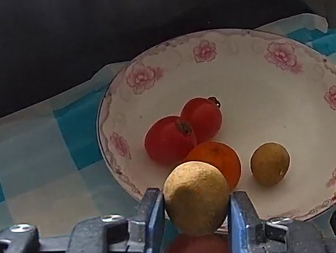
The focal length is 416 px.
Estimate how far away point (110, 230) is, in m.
0.104
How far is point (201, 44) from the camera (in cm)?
33.5
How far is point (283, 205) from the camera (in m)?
0.246
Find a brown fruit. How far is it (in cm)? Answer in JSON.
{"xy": [196, 197], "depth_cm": 14.3}
